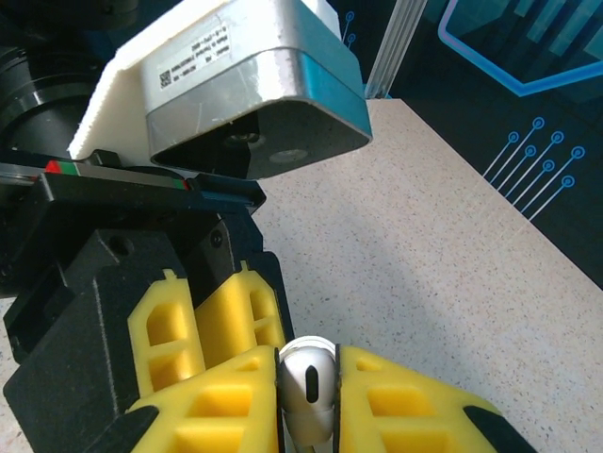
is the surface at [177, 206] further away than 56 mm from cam Yes.
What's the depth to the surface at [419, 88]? 753 mm.
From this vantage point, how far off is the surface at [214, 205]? 124 mm.
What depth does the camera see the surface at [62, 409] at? 86 mm.
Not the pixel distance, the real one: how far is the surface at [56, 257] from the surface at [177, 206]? 34 mm.
